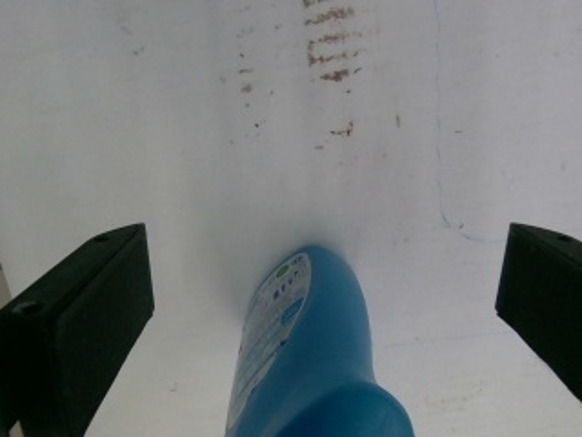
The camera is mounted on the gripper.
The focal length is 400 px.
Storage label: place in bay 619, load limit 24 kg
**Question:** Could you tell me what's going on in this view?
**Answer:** A blue plastic bottle with a printed label is in front of a pale, scuffed surface. Two black gripper jaws reach in from the left and right sides. The surface has brown marks near the top and a thin blue line on the right.

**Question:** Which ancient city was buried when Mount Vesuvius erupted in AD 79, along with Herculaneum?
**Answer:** Pompeii

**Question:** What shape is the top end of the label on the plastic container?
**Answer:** Rounded

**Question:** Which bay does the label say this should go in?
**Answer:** Bay 619

**Question:** Work out how far the bottle near 311,355 is from the camera's viewpoint. I need it in cm.
**Answer:** 15.9 centimeters

**Question:** Pixel 302,82 — depth (cm)?
**Answer:** 23.9 centimeters

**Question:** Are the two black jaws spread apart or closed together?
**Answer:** Spread apart

